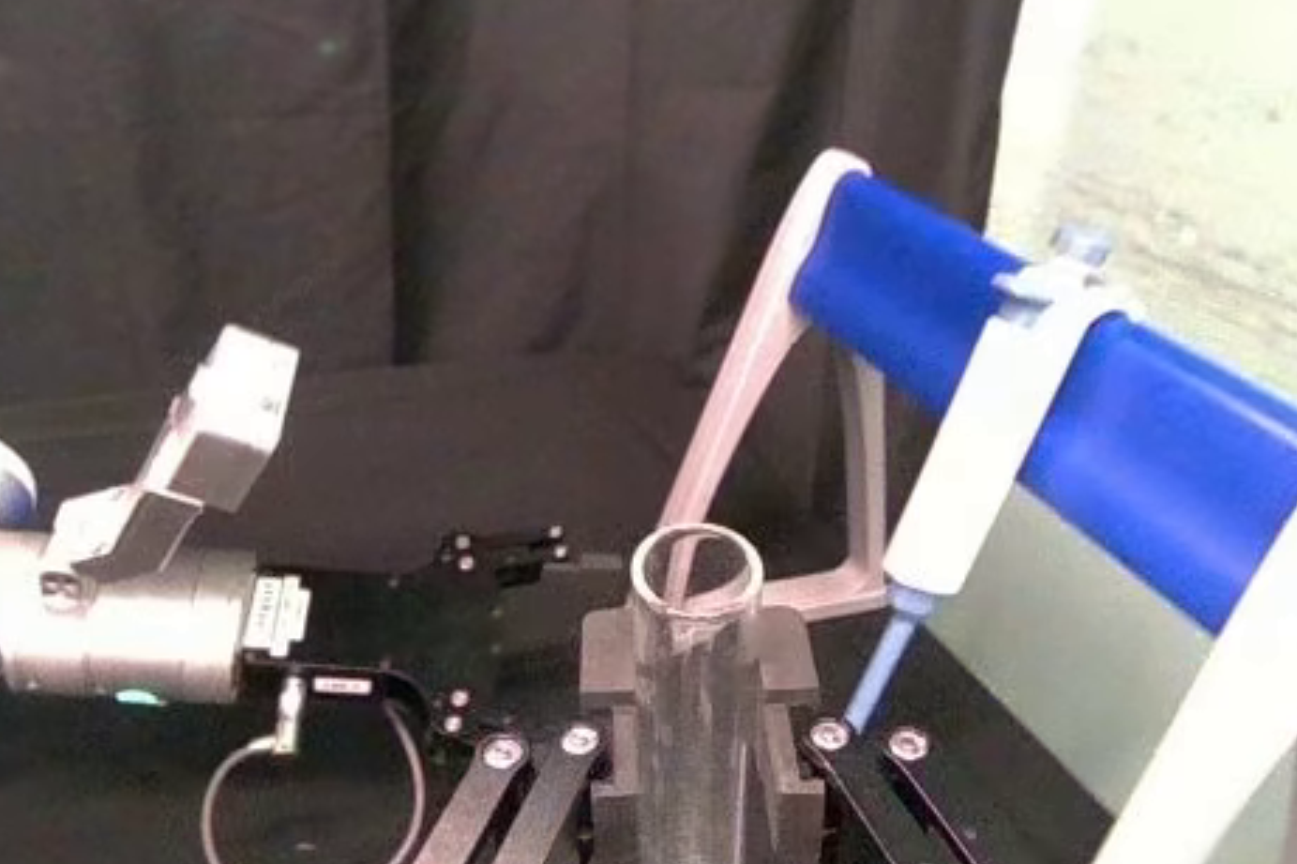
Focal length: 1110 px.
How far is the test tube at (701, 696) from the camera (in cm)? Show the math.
True size ≈ 1.6 cm
Endpoints: (637, 696), (758, 696)
Size in pixels = 758 - 637 = 121 px
Distance from the camera = focal length × true size / size in pixels = 1110 × 1.6 / 121 = 14.7 cm
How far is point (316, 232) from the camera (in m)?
0.800
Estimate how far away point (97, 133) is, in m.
0.722
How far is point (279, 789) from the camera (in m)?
0.490
